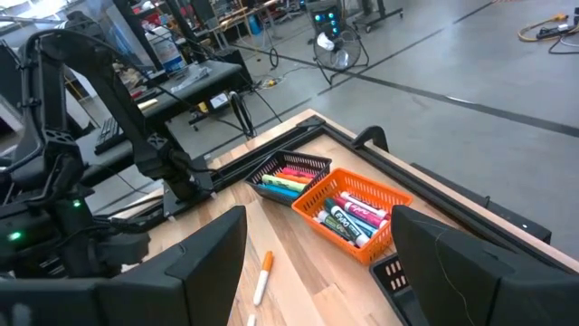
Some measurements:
[request] Looking at this photo, what's the depth of the point at column 431, row 107?
A: 2.32 meters
B: 1.12 meters
C: 9.97 meters
D: 4.81 meters
[reply] A
[request] Need the farther of the point at column 33, row 56 and the point at column 333, row 89 from the camera.
A: the point at column 33, row 56
B: the point at column 333, row 89
[reply] B
[request] Could you estimate how far the point at column 389, row 35 is from the camera?
A: 4.12 meters
B: 7.58 meters
C: 13.92 meters
[reply] A
[request] Answer this for the image: the point at column 232, row 15 closer to the camera than the point at column 263, row 287?
A: No
B: Yes
[reply] A
[request] Estimate depth: the point at column 45, row 124.
A: 0.25 meters
B: 0.65 meters
C: 0.40 meters
D: 1.04 meters
[reply] C
[request] distance from the point at column 263, row 287 to the point at column 45, row 124?
A: 0.21 meters
B: 0.38 meters
C: 0.06 meters
D: 0.12 meters
[reply] B
